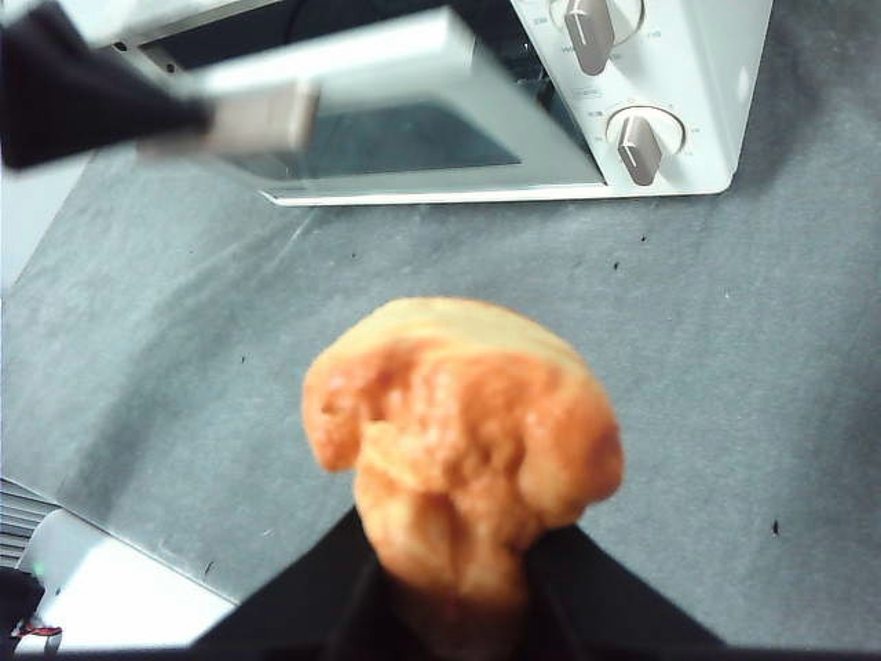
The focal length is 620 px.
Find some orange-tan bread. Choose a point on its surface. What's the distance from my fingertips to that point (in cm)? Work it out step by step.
Where the fingertips would meet: pixel (456, 477), depth ≈ 12.3 cm
Orange-tan bread: pixel (461, 442), depth ≈ 7.7 cm
Ahead = object depth - fingertip depth = 7.7 - 12.3 = -4.6 cm
Right of the fingertips ≈ 0.0 cm
Down from the fingertips ≈ -1.5 cm
Straight-line distance = √(ahead² + right² + down²) = √((-4.6)² + 0.0² + (-1.5)²) = 4.8 cm
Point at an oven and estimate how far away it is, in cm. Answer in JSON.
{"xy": [687, 84], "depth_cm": 26.6}
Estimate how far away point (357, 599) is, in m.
0.075
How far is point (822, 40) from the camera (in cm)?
36.6
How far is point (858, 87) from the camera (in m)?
0.342
